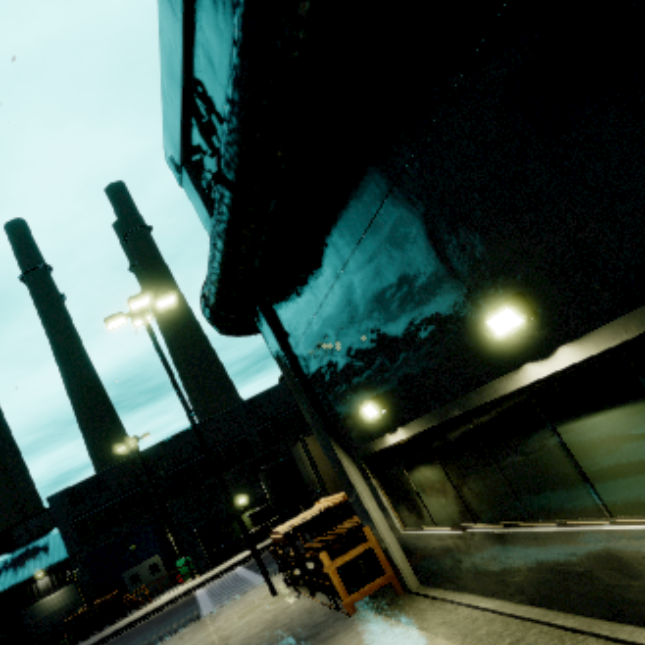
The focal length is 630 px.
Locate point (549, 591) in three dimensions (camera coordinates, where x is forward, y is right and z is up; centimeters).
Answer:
(800, 263, -314)

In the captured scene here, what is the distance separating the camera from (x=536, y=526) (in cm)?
772

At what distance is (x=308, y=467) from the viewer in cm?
2572

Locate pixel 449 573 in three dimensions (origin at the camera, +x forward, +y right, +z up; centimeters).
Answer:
(1068, 197, -400)

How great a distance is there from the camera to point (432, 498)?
10.3m

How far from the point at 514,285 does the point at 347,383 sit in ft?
17.9

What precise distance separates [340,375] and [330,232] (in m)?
3.17

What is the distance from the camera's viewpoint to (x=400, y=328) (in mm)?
8402

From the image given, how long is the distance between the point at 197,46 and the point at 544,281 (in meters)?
7.80

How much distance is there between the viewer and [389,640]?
984cm

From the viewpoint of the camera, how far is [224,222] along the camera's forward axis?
9018 mm

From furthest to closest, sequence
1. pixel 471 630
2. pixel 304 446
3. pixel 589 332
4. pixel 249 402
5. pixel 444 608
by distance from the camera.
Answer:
1. pixel 249 402
2. pixel 304 446
3. pixel 444 608
4. pixel 471 630
5. pixel 589 332

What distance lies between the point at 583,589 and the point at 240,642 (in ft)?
33.6

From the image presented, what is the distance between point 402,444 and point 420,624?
2767 mm

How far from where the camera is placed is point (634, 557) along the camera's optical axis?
20.6ft

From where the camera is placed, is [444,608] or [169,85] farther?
[169,85]

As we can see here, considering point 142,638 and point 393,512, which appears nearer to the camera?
point 393,512

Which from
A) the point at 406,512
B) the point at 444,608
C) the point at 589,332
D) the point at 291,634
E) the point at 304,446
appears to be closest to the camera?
the point at 589,332

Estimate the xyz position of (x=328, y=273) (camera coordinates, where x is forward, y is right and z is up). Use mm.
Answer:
(9747, 41, 788)

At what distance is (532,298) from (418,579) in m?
8.09

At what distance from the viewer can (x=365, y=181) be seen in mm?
7519

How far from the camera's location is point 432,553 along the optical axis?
1102cm

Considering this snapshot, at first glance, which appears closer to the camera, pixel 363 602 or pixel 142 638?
pixel 363 602
